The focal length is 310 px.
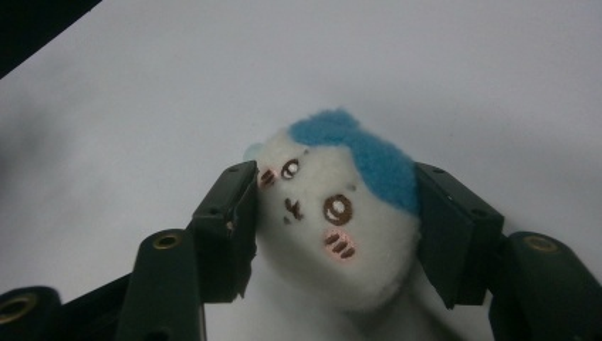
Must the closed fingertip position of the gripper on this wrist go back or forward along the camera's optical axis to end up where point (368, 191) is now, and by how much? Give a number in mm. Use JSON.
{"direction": "back", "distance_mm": 33}

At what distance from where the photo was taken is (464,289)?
0.069 metres

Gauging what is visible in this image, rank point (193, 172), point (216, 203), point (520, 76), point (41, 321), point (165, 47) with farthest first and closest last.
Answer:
point (165, 47), point (193, 172), point (520, 76), point (216, 203), point (41, 321)

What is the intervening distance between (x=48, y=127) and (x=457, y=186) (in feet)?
0.860

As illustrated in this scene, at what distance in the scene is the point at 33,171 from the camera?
199mm

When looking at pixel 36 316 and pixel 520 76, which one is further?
pixel 520 76

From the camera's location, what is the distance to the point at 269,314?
0.112 meters

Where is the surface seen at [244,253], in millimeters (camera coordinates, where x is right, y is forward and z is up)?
(-14, 78, -21)

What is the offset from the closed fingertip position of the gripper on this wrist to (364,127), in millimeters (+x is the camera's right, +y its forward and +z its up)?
(20, 26, 26)

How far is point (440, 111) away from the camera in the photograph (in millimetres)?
130

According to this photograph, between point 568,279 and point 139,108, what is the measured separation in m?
0.214

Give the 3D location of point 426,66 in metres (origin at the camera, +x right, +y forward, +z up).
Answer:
(0.059, 0.144, 0.049)

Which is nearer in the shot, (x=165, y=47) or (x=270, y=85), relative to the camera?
(x=270, y=85)

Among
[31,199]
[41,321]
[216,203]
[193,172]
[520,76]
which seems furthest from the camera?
[31,199]

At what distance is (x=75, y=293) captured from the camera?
142 millimetres

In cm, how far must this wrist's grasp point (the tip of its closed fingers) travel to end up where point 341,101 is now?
5.5

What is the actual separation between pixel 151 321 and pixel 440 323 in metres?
0.086

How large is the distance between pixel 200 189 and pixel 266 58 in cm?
8.6

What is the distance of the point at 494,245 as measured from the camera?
0.214ft

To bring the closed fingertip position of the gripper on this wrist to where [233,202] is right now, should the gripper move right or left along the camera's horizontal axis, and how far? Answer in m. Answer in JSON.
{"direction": "left", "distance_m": 0.025}

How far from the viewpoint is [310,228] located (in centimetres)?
7.9

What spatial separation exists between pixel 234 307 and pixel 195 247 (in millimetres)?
60

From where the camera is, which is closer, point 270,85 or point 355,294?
point 355,294

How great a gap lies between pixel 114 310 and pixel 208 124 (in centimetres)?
12.7

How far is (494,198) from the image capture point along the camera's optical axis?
4.24 inches

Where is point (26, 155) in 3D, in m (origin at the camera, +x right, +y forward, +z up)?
(-0.187, 0.209, 0.010)

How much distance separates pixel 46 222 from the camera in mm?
172
